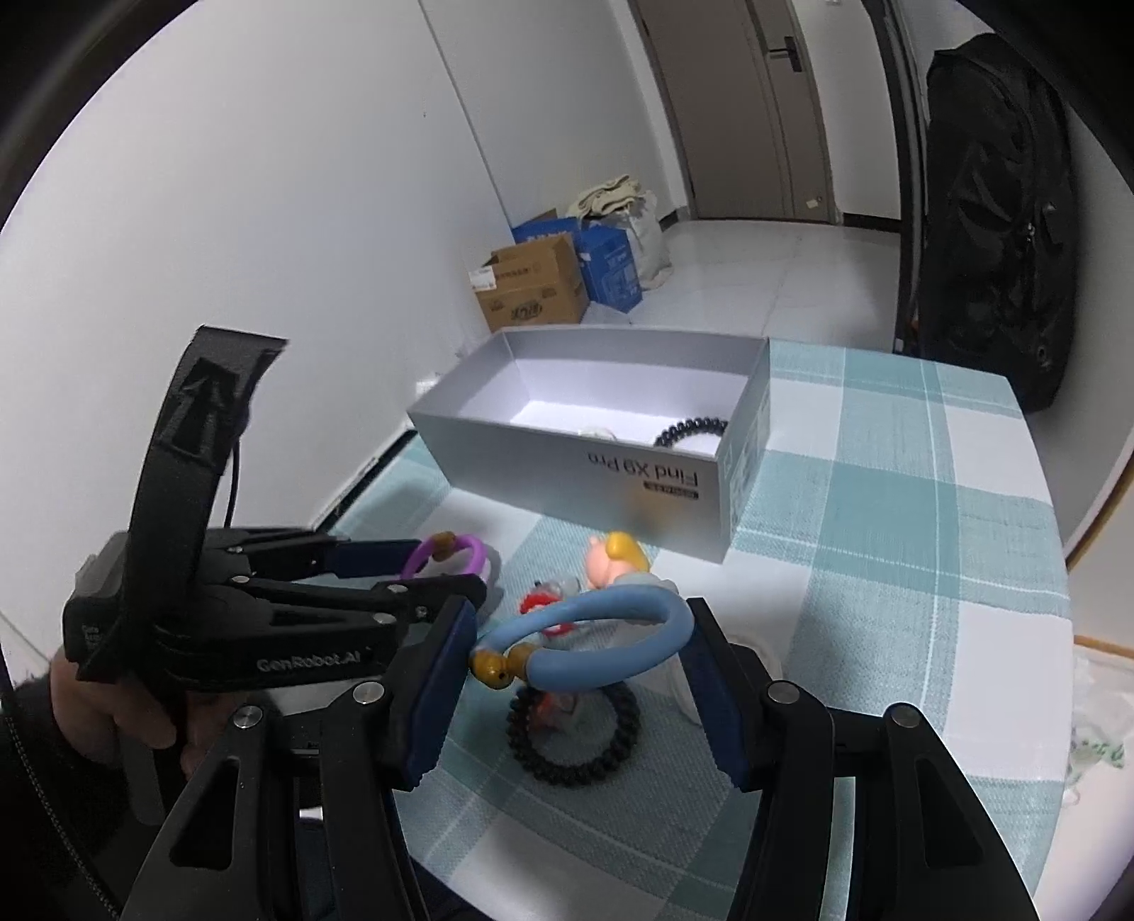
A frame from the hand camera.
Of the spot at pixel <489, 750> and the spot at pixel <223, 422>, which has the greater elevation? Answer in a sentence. The spot at pixel <223, 422> is higher.
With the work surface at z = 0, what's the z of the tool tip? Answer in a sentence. The tips are 50mm up.
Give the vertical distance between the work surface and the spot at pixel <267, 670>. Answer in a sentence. Its height is 90mm.
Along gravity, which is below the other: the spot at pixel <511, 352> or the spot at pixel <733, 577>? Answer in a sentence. It's the spot at pixel <733, 577>.
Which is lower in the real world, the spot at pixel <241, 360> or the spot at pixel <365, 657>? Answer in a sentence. The spot at pixel <365, 657> is lower.
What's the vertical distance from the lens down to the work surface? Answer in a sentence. The camera is at 163mm.
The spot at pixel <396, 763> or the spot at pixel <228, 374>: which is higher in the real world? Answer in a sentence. The spot at pixel <228, 374> is higher.
